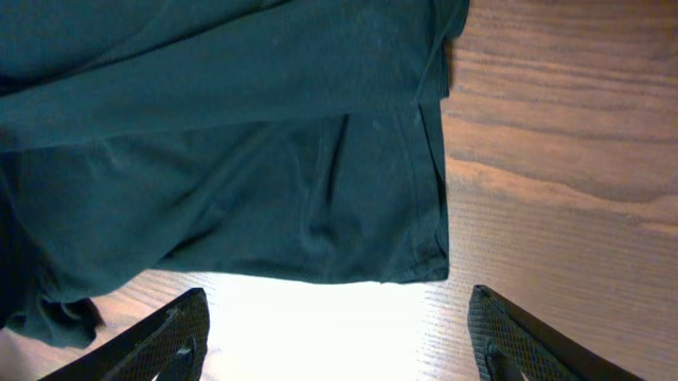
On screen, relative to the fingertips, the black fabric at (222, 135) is higher.
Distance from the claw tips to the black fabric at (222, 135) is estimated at 20.3 centimeters.
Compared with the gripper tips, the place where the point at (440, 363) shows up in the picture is lower.
